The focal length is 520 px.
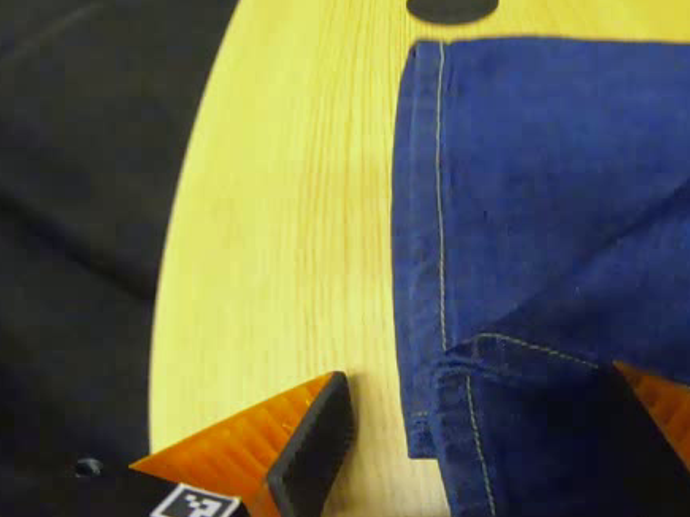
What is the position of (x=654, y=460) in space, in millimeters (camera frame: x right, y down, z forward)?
(65, 57, 92)

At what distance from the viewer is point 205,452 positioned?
10.4 cm

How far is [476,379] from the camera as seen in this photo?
6.10 inches

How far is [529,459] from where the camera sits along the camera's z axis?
0.142m

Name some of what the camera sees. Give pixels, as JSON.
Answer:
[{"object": "tabletop", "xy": [452, 2]}, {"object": "yellow wooden table", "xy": [281, 192]}]

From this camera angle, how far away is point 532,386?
14.9cm

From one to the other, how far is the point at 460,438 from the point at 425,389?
0.022 metres

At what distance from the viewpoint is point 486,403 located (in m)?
0.152

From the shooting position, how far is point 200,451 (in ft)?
0.342

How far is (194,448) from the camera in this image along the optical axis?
10.5 cm

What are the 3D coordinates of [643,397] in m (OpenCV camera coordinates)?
(0.073, 0.045, 0.111)

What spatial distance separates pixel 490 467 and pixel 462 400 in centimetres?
2.7

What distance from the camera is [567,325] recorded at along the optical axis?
0.497 ft
